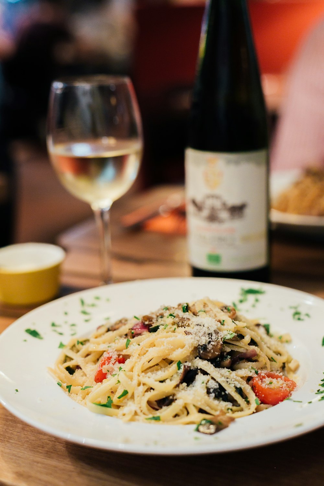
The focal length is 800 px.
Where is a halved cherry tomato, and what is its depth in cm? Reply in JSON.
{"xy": [272, 387], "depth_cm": 54.9}
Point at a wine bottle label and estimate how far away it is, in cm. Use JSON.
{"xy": [227, 209], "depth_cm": 74.7}
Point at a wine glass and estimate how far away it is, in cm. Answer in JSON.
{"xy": [95, 144], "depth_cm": 75.4}
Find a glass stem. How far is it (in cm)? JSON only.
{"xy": [105, 242], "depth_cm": 78.1}
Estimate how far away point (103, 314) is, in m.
0.69
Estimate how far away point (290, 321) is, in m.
0.65
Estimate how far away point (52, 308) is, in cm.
67.4
